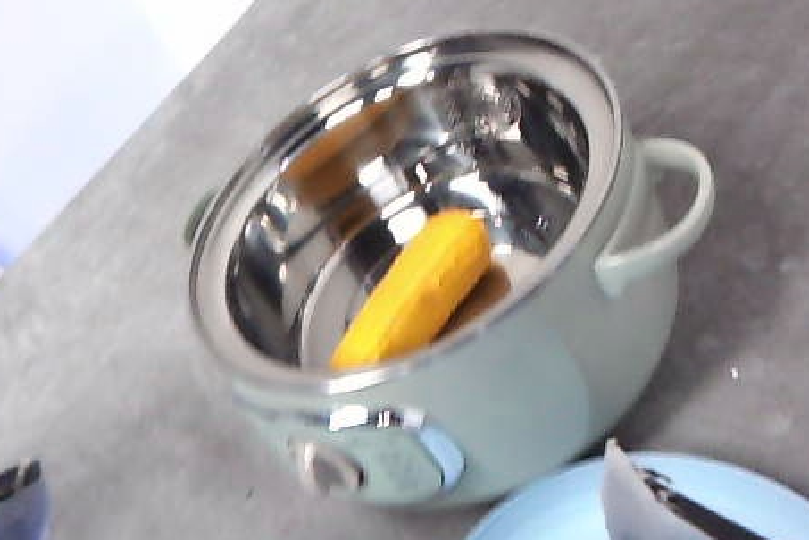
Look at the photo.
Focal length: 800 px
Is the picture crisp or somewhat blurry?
Somewhat blurry

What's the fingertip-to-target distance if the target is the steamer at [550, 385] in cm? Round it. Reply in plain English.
Around 25 centimeters, I'd say.

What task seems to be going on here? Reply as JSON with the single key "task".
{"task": "putting corn into a pot or taking it out"}

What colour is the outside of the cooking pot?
The outside of the pot is pale green.

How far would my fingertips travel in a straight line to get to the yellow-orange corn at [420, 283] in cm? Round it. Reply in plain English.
30 centimeters away.

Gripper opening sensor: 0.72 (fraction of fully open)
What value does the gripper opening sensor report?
0.72 of fully open

